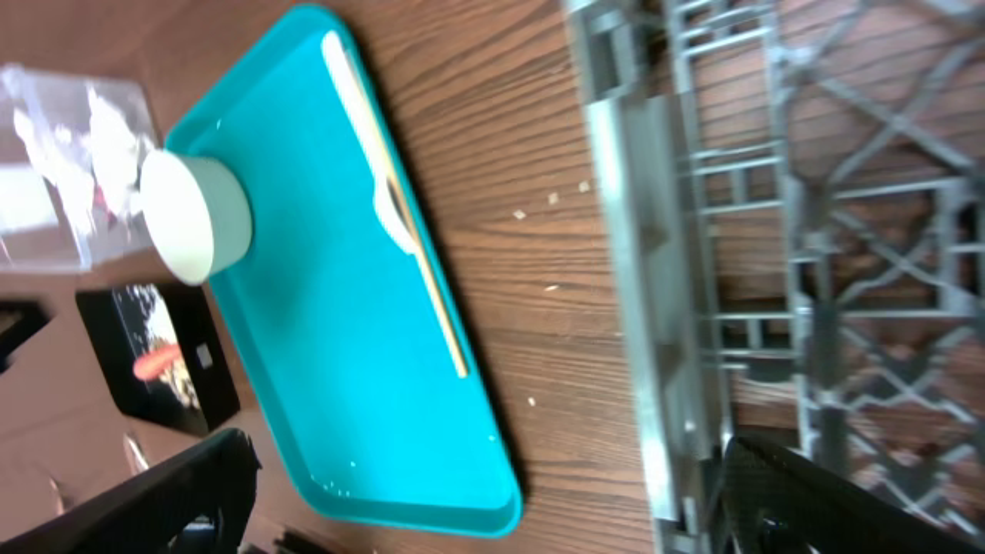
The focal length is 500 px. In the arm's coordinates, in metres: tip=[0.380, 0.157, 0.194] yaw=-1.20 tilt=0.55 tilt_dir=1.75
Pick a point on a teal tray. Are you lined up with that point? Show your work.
Teal tray: at (391, 447)
Going straight down, the gripper lands at: (636, 297)
Gap right in the picture: about -0.223 m
Gap up in the picture: about -0.222 m
Picture right, in the arm's axes = (cos(yaw), sin(yaw)) = (cos(-1.20), sin(-1.20)) = (0.362, -0.932)
Picture up, in the arm's axes = (-sin(yaw), cos(yaw)) = (0.932, 0.362)
Move = gap right * picture right + gap up * picture up = -0.223 * (0.362, -0.932) + (-0.222) * (0.932, 0.362) = (-0.288, 0.127) m
New position = tip + move = (0.380, 0.157) + (-0.288, 0.127) = (0.092, 0.284) m
Distance to move = sqrt((-0.288)^2 + 0.127^2) = 0.315 m
Lined up (within 0.02 m)? 0.315 >= 0.02, so no
